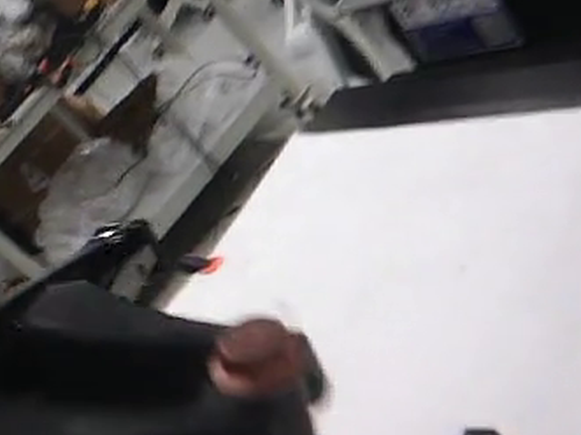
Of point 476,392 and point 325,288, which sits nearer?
point 476,392

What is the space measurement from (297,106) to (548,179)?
107.72 inches

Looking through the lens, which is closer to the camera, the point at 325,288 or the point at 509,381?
the point at 509,381

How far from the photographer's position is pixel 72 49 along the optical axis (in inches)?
112.69

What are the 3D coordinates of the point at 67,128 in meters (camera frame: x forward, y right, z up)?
(3.395, -0.872, 0.346)

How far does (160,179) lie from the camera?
3140 millimetres

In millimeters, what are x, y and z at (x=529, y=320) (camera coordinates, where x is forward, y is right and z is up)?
(496, 136, -59)

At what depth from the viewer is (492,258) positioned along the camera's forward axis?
55.6 centimetres

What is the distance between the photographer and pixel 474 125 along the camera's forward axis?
2.250ft

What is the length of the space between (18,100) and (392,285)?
2.522m

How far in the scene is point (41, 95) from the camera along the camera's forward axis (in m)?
2.788

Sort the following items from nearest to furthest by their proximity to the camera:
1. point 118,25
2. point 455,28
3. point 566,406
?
1. point 566,406
2. point 455,28
3. point 118,25

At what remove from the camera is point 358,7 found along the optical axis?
932mm

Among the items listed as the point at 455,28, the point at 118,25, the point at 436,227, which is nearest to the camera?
the point at 436,227

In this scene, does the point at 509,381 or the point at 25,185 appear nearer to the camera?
the point at 509,381

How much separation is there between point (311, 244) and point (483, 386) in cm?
27.3

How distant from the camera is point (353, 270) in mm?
658

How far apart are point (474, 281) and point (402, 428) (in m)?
0.109

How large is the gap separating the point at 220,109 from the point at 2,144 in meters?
0.824

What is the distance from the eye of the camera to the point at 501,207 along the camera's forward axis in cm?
58.8

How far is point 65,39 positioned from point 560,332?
8.775 feet

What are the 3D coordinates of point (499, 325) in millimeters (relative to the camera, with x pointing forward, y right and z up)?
(510, 123, -64)

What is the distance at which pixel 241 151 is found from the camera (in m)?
3.322
